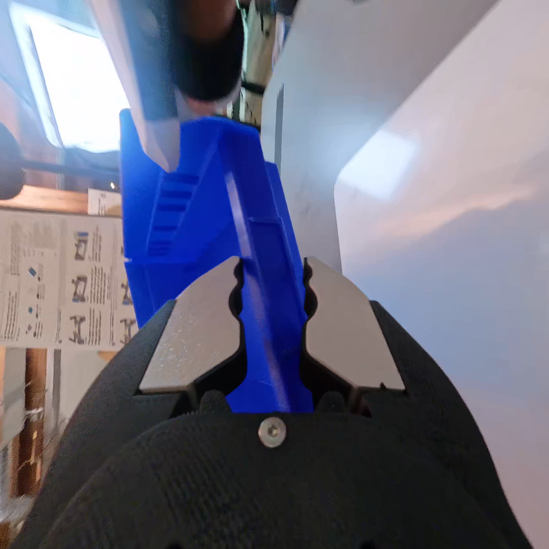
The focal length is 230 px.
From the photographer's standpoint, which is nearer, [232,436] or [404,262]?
[232,436]

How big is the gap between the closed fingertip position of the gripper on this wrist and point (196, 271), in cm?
25.3

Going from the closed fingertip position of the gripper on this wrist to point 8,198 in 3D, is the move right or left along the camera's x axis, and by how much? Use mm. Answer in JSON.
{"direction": "left", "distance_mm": 1464}

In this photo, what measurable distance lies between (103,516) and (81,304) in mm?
587

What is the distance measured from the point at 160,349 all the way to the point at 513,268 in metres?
0.19

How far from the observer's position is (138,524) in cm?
3.8

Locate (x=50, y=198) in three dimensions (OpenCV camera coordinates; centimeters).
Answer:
(-211.6, -72.1, 217.9)

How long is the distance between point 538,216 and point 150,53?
0.20 meters

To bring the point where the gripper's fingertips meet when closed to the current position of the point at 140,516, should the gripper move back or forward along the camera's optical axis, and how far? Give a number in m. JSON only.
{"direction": "back", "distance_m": 0.105}

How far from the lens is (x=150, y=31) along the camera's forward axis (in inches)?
2.96

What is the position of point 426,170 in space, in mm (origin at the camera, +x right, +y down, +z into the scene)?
(126, -86, 191)

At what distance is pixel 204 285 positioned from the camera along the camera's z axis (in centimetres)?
10.2

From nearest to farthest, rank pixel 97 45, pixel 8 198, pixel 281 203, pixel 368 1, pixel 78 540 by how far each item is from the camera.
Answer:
1. pixel 78 540
2. pixel 281 203
3. pixel 368 1
4. pixel 97 45
5. pixel 8 198

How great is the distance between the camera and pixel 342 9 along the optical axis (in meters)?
0.32

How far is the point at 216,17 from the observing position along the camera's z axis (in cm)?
8.5

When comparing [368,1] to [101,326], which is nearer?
[368,1]

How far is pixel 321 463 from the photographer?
1.79 inches

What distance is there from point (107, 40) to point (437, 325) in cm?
24.6

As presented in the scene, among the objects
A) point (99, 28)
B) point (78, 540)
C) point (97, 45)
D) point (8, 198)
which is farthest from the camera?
point (8, 198)

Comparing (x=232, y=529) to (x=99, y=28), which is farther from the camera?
(x=99, y=28)

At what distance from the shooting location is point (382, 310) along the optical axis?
0.292ft

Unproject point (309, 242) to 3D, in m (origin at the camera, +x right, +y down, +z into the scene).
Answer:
(0.058, -0.053, 0.379)

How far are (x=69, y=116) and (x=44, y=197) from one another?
8.027 feet

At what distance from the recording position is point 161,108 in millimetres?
99

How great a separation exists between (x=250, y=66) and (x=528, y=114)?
5.59 metres

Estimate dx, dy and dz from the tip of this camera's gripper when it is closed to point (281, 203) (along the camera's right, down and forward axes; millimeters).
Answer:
(7, -54, 60)

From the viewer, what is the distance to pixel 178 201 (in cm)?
21.4
